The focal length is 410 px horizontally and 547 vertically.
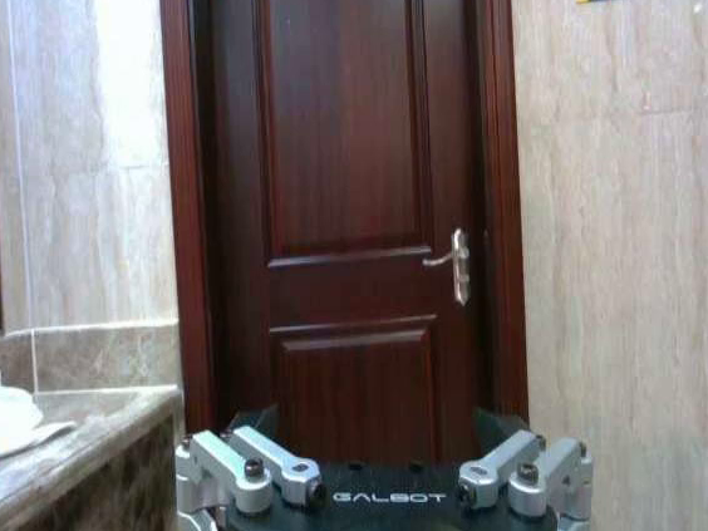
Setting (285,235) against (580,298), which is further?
(285,235)

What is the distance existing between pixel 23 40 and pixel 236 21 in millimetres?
501

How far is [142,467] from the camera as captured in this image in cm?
80.8

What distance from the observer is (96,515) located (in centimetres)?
67.3

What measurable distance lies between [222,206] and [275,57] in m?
0.320

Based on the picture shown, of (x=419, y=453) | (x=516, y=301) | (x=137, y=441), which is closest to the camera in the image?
(x=137, y=441)

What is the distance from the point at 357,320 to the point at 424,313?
0.174 metres

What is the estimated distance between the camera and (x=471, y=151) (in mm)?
1033

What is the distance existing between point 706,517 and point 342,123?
110.3 centimetres

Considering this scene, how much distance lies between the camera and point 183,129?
95.6 centimetres

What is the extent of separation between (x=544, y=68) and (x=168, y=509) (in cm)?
115.0

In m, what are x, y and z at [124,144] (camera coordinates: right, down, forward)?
(-0.548, -0.217, 0.982)

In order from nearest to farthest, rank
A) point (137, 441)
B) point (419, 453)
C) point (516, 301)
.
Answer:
point (137, 441), point (516, 301), point (419, 453)

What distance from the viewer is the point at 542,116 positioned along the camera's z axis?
95.0 centimetres

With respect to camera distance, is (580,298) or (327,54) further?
(327,54)

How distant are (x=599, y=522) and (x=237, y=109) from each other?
1.155 m

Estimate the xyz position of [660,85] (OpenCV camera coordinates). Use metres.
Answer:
(0.709, -0.310, 0.942)

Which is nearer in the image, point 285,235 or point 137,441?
point 137,441

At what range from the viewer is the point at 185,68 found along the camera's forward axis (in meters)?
0.960

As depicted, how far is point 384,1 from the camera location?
3.472 feet

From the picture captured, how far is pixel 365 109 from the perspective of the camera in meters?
1.059

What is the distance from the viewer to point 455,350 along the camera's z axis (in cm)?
103.8

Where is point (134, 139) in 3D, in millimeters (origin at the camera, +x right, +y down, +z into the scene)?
(-524, -226, 983)
